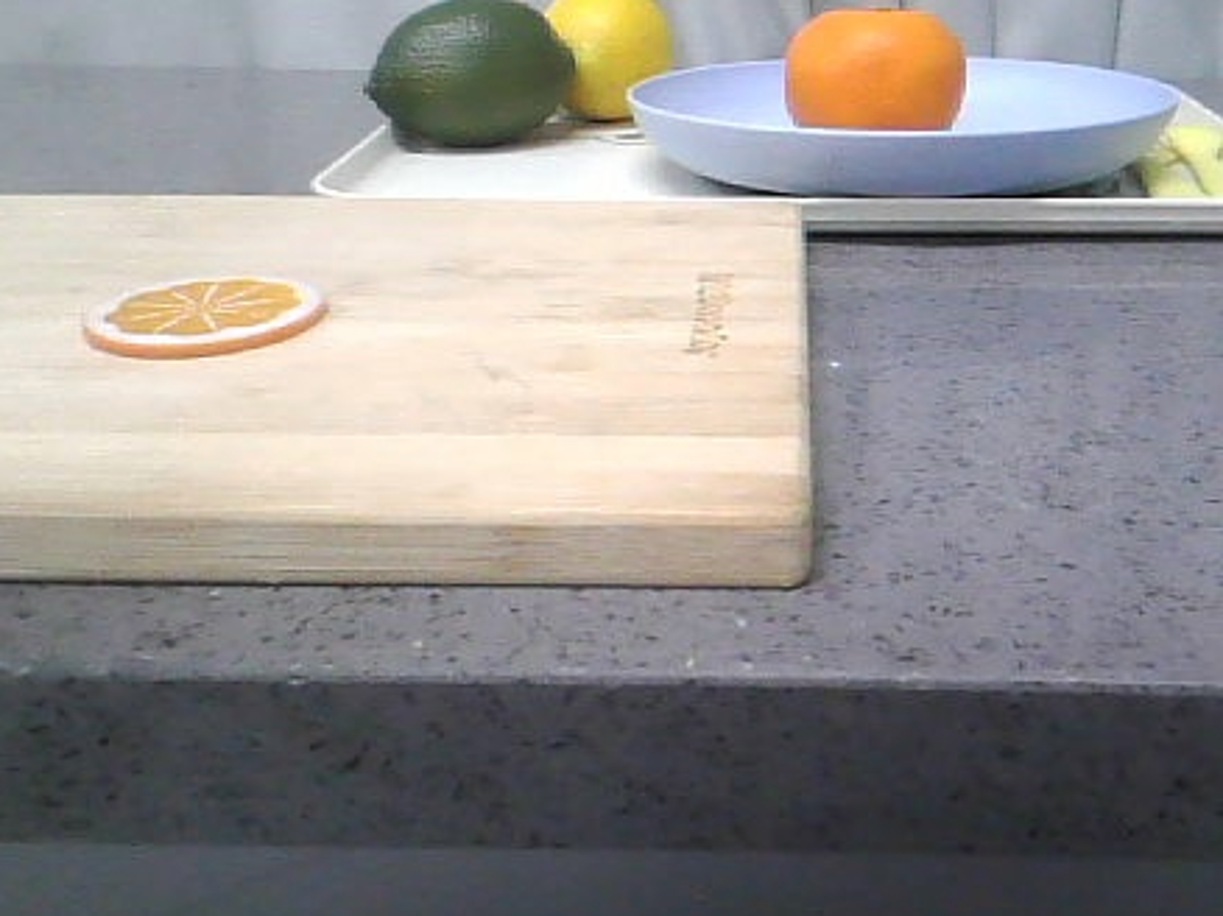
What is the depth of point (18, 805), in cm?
25.7
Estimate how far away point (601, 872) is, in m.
0.286
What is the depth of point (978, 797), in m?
0.253
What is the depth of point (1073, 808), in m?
0.254
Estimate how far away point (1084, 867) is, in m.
0.285
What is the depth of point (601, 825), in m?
0.258
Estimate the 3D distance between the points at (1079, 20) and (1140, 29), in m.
0.038
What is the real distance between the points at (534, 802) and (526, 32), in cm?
43.2
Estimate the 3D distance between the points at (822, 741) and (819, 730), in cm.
0.3
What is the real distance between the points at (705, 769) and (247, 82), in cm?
73.5
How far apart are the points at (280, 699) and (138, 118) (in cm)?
72.4
